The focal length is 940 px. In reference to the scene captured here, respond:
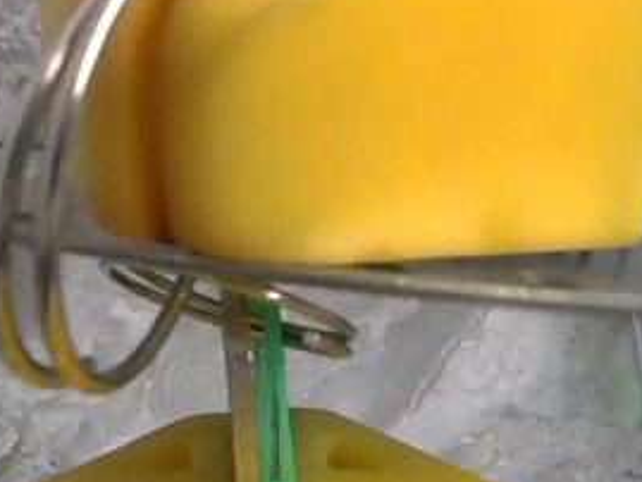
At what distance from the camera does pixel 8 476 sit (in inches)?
14.10

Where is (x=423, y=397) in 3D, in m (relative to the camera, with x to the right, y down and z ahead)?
(0.045, 0.069, 0.440)

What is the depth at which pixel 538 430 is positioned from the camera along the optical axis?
44.6cm

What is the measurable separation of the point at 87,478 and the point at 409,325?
0.395m

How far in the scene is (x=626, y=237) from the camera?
67mm

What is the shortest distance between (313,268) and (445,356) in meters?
0.414

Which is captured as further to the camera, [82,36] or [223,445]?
[223,445]

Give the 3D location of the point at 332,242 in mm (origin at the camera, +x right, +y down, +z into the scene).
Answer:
(1, 0, 54)

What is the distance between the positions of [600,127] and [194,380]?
14.40 inches

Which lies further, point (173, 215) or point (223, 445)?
point (223, 445)

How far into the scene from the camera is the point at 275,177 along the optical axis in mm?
50

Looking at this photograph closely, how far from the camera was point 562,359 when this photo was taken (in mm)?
481

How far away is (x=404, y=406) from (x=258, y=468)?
0.364 metres

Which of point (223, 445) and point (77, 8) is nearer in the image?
point (77, 8)

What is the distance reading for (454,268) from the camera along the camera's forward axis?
0.206 ft

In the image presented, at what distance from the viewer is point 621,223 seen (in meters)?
0.066

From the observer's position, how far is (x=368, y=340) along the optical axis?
45.4cm
